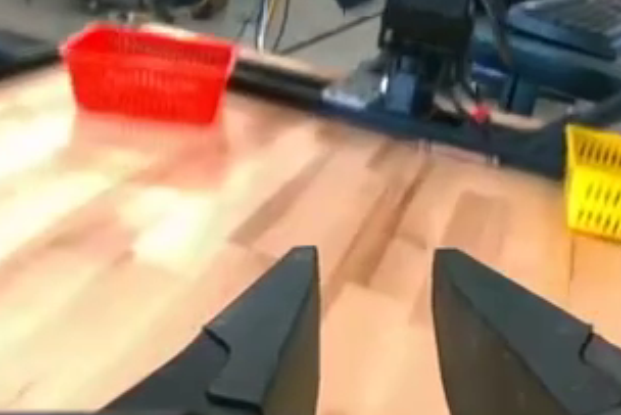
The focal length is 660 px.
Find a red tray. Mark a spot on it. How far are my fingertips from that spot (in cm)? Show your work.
Where the fingertips would meet: pixel (379, 277), depth ≈ 11.0 cm
Red tray: pixel (150, 74), depth ≈ 59.3 cm
Forward = object depth − fingertip depth = 59.3 − 11.0 = 48.3 cm
Right of the fingertips ≈ -16.1 cm
Down from the fingertips ≈ -9.7 cm
Total distance = √(forward² + right² + down²) = √(48.3² + (-16.1)² + (-9.7)²) = 51.8 cm
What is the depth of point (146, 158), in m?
0.539
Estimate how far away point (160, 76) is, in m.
0.594
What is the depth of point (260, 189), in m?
0.520
